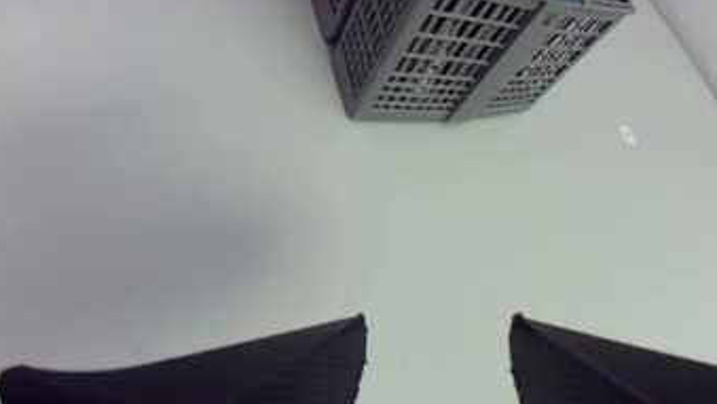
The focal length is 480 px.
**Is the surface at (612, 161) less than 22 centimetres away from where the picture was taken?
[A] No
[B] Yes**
[A] No

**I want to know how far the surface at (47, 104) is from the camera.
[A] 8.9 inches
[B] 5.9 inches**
[A] 8.9 inches

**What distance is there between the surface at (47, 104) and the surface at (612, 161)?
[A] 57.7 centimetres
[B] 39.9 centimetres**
[B] 39.9 centimetres

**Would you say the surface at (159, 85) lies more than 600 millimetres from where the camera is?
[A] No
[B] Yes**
[A] No

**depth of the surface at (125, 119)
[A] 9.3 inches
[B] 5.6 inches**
[A] 9.3 inches

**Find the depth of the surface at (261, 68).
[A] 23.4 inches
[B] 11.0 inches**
[B] 11.0 inches

